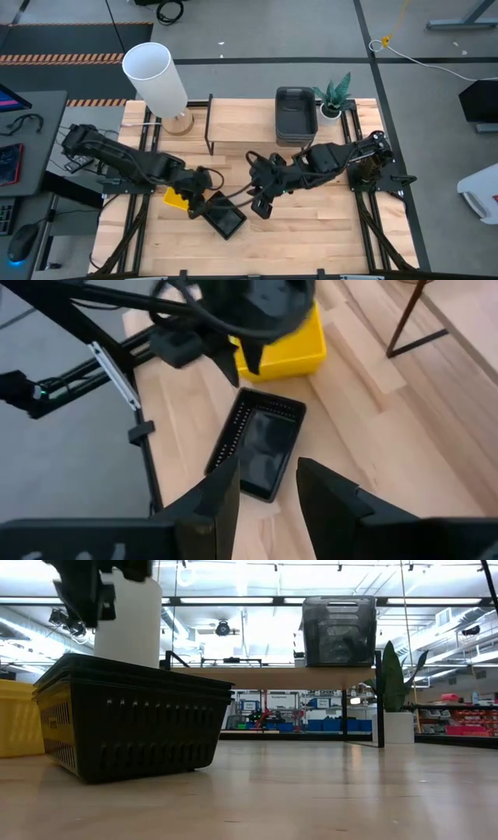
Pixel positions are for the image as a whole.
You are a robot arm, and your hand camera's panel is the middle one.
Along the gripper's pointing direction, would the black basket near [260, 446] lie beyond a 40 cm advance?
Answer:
no
